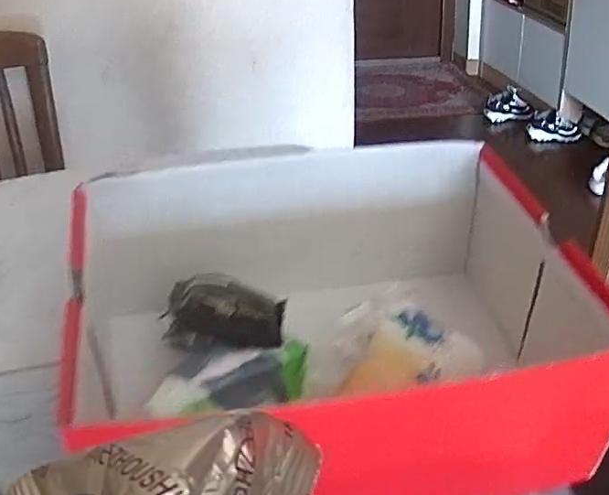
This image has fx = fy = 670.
closer one (point [3, 196], point [237, 123]): Point [3, 196]
closer one (point [140, 208], point [70, 154]): Point [140, 208]
closer one (point [556, 150], point [377, 156]): Point [377, 156]
viewer distance to point [574, 139]: 2.51m
true distance point [70, 154] to point [574, 139]: 1.96m
